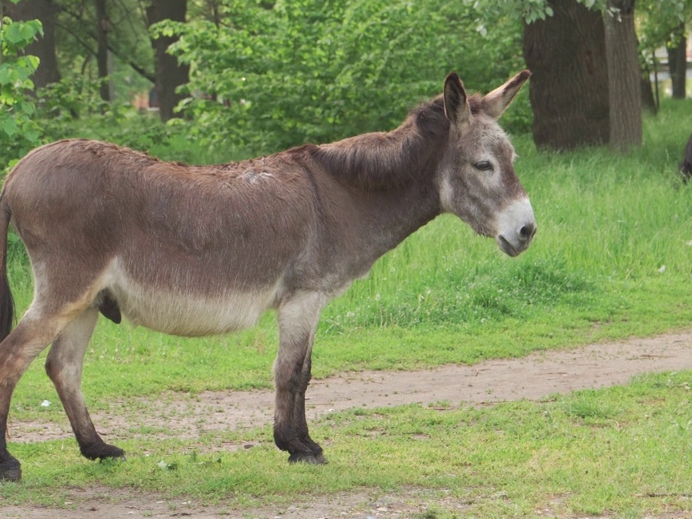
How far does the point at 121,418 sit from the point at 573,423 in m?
2.95

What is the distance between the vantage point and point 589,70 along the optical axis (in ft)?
54.2

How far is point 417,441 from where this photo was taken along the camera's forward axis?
21.5ft

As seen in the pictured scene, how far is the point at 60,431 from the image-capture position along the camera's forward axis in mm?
6806

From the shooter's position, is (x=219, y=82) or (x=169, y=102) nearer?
(x=219, y=82)

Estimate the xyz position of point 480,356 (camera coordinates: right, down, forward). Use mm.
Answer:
(1109, 799, 9009)

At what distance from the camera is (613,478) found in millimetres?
5477

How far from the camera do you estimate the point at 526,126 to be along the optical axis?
747 inches

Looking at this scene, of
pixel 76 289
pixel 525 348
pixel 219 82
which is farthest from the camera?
pixel 219 82

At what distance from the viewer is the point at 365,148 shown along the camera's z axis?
19.9ft

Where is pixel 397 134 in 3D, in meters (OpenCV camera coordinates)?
(0.29, -0.70, 6.10)

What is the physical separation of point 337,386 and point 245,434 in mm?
1535

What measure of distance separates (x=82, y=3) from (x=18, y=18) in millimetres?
10367

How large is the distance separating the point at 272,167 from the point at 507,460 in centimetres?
207

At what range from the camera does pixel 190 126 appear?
16622mm

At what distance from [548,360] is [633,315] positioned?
5.30ft

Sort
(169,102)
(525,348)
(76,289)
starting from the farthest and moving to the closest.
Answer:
(169,102), (525,348), (76,289)

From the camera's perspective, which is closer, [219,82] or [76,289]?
[76,289]

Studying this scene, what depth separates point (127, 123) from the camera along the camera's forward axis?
66.5 ft

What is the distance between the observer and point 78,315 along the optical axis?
5566 mm

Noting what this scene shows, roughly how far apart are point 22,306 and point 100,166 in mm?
4361

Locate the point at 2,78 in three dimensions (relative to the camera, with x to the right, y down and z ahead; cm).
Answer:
(-297, -157, 926)

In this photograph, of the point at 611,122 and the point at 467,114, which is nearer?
the point at 467,114
